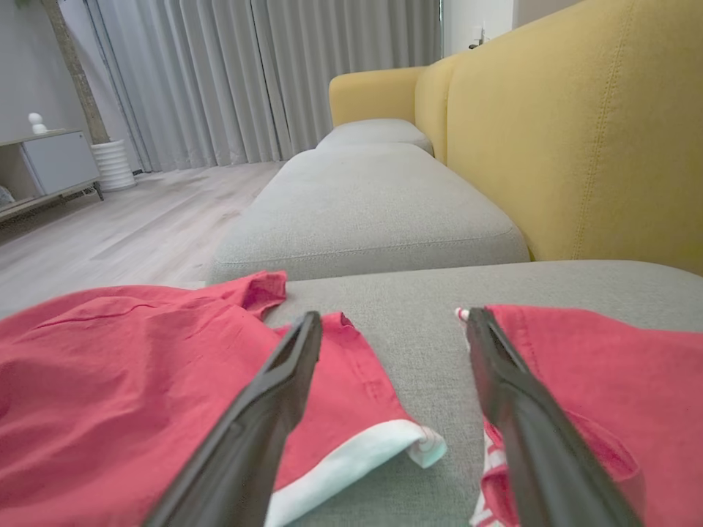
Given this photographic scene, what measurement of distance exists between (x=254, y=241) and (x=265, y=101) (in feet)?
10.652

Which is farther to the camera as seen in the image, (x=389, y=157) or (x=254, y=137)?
(x=254, y=137)

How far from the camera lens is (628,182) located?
0.458m

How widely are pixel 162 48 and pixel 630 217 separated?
3924mm

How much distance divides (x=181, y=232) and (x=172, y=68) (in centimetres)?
227.7

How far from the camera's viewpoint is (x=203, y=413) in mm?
218

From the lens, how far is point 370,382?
0.220 meters

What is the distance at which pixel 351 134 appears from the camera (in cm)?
205.5

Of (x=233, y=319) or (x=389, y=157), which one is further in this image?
(x=389, y=157)

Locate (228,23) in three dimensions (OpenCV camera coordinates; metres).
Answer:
(-1.015, -2.001, 3.255)

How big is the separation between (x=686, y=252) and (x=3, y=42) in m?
3.615

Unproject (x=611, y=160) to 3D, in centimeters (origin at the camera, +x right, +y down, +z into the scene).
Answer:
(34.7, -13.9, 45.7)

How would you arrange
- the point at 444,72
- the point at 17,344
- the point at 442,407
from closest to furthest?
the point at 442,407
the point at 17,344
the point at 444,72

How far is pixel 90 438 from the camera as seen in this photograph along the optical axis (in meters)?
0.200

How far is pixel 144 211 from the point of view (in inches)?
93.64

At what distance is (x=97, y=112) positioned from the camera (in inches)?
120.27

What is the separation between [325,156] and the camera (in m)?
1.232
